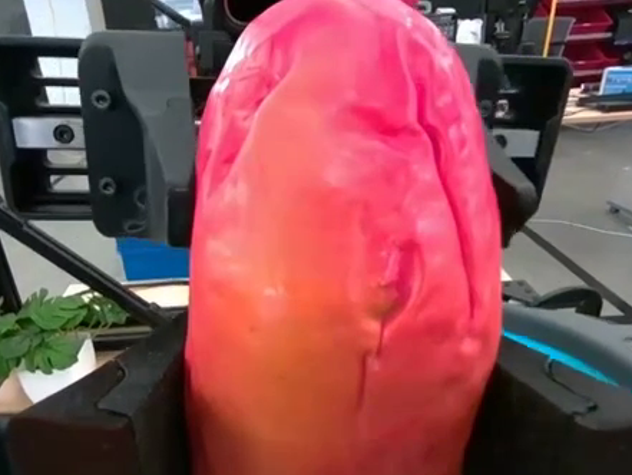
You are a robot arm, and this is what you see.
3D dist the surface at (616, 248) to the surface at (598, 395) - 304.8cm
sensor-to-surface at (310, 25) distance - 7.1cm
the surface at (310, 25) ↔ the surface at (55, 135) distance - 10.4cm
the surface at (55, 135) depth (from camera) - 13.7cm
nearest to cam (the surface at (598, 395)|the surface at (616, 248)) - the surface at (598, 395)
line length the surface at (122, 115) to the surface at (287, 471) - 10.2cm
